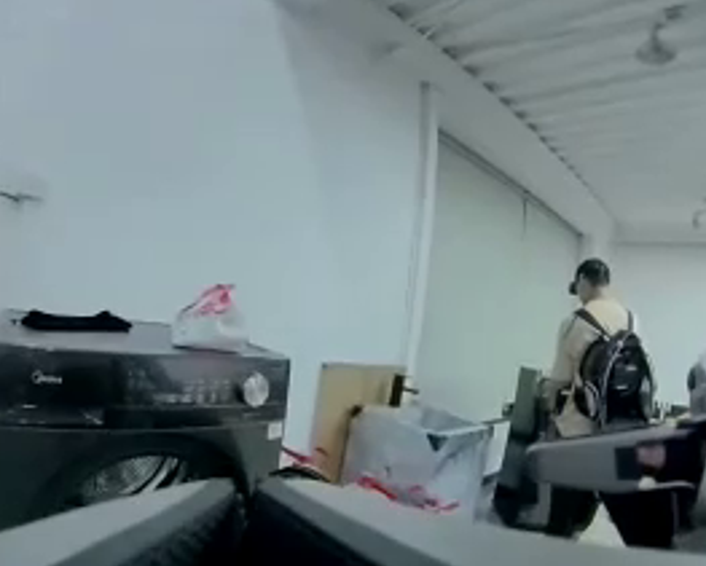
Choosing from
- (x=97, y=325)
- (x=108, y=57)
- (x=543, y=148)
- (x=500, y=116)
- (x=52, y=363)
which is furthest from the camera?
(x=543, y=148)

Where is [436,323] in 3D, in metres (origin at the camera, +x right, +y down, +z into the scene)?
(0.554, 0.264, 2.751)

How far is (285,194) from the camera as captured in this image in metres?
1.738

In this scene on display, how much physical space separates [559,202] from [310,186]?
11.425ft

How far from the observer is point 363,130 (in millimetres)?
2106

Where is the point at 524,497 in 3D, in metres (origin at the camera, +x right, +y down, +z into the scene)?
(1.153, 1.344, 2.458)

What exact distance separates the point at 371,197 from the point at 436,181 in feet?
2.612

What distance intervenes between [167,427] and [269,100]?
148.3 centimetres

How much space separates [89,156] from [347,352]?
1.469 meters

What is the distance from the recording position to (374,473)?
5.963 feet

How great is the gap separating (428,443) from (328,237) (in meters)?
1.019

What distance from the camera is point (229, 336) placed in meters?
0.765

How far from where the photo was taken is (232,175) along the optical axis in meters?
1.545

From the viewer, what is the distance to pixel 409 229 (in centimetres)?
240.3

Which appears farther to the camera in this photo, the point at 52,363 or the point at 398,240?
the point at 398,240

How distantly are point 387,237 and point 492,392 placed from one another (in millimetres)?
1968

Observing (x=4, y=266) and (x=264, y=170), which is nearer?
(x=4, y=266)

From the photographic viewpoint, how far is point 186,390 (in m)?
0.666

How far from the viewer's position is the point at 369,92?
214.0cm

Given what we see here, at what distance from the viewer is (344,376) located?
79.04 inches

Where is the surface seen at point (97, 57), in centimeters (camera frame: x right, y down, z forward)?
(-85.4, -82.3, 112.9)

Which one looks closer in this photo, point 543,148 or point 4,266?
point 4,266

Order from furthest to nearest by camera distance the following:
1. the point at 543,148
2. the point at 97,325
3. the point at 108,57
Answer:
the point at 543,148 > the point at 108,57 > the point at 97,325
